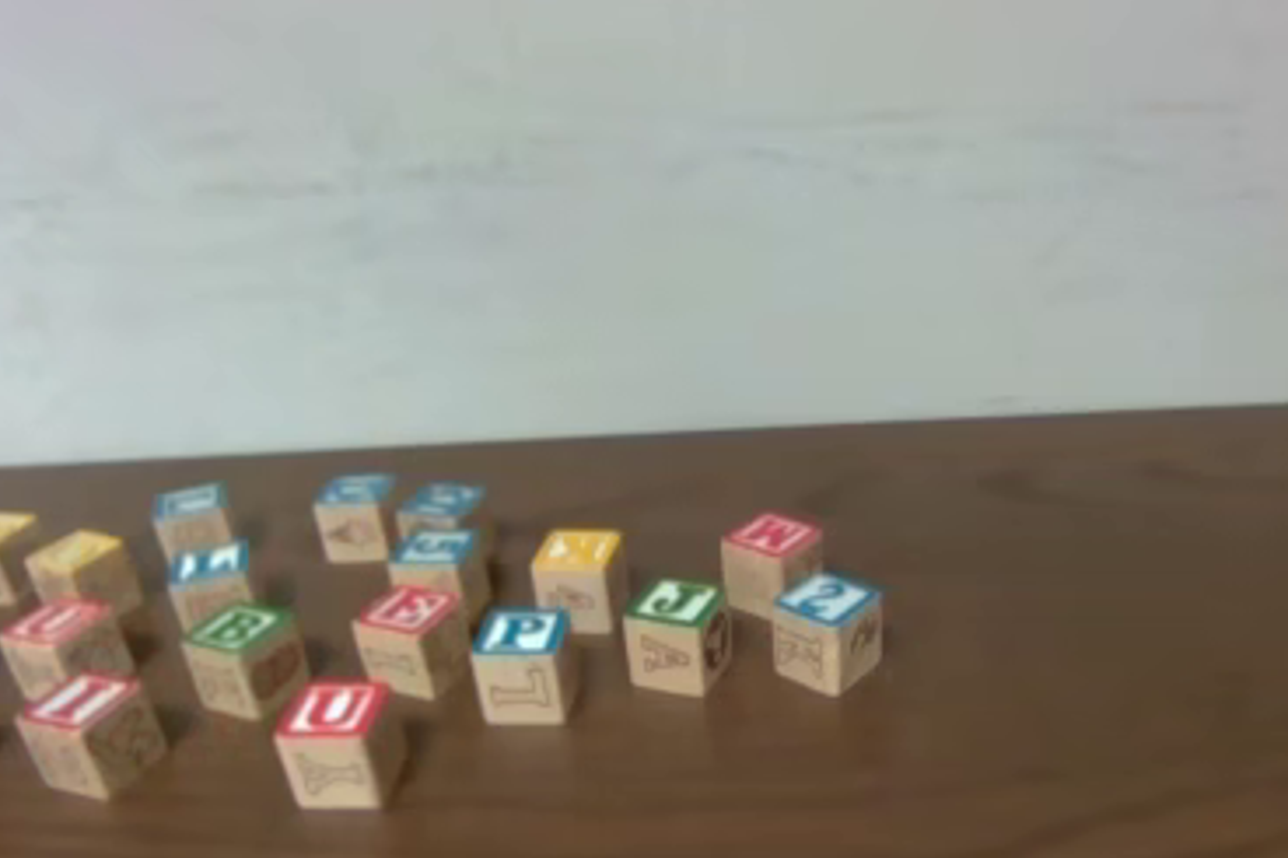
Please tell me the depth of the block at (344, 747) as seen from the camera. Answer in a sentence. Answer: From the lens, the block at (344, 747) is about 36.0 centimeters away.
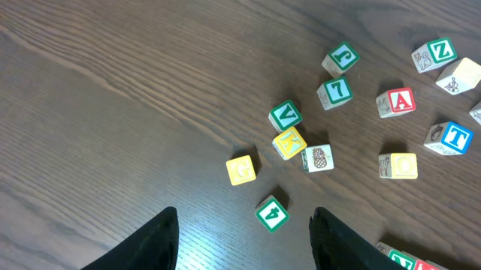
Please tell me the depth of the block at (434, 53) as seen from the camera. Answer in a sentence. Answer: From the lens, the block at (434, 53) is about 30.2 centimeters away.
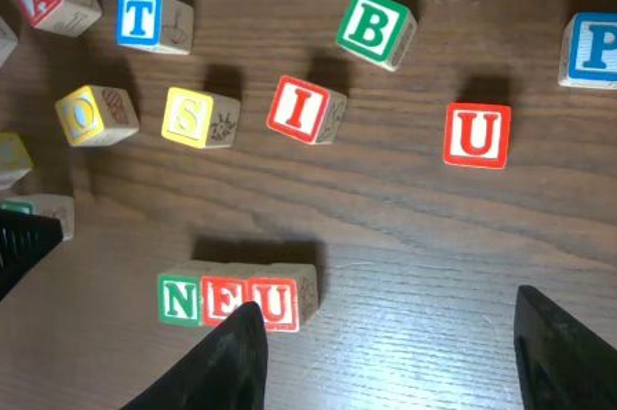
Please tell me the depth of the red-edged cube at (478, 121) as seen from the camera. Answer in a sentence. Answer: From the lens, the red-edged cube at (478, 121) is about 21.5 centimeters away.
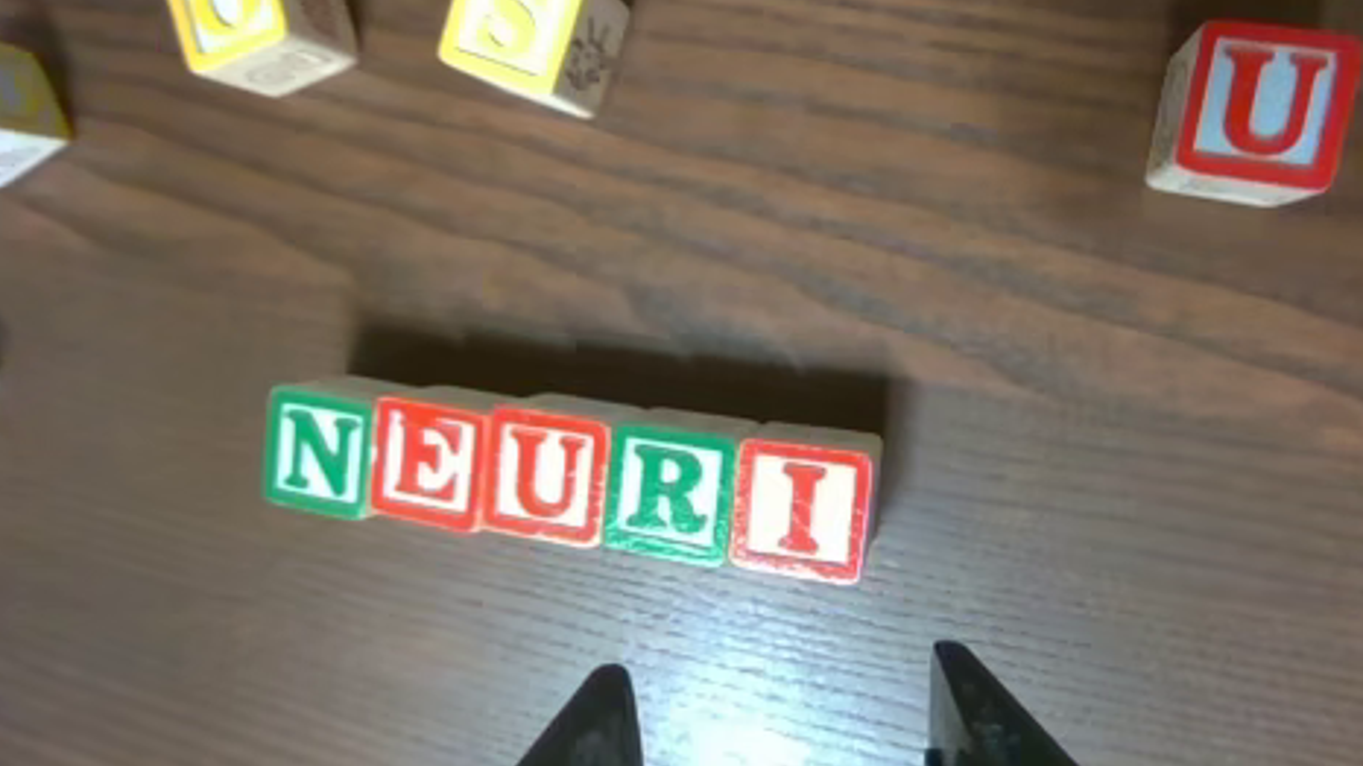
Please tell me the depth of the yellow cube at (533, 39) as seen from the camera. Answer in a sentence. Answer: From the lens, the yellow cube at (533, 39) is about 21.5 centimeters away.
